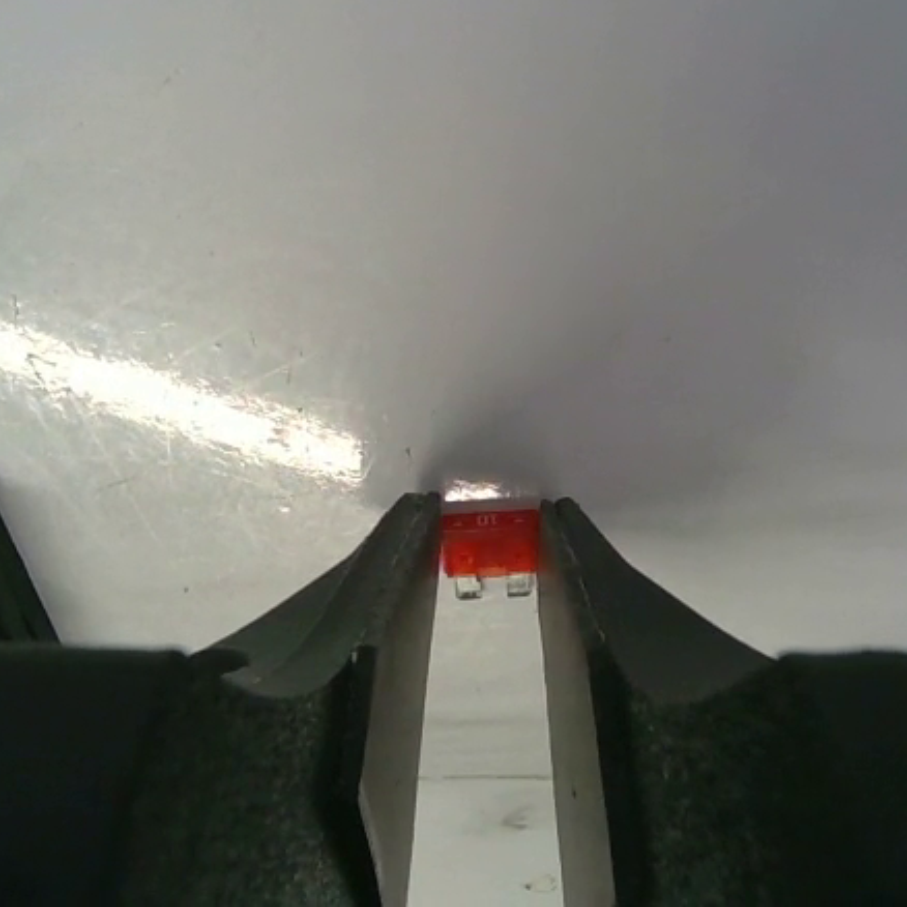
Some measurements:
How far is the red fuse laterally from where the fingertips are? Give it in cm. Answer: right: 0.3 centimeters
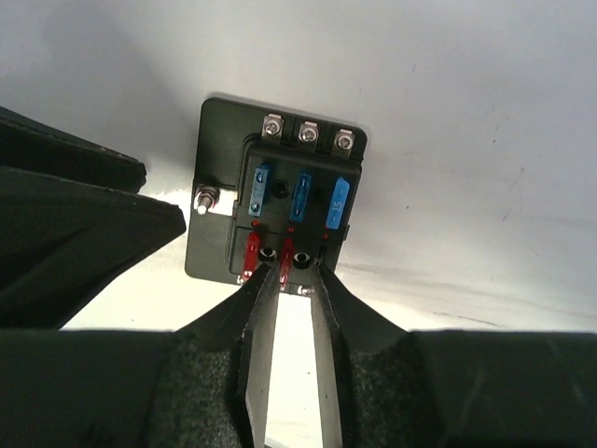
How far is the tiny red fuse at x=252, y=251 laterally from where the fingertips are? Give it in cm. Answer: left: 1.5 centimeters
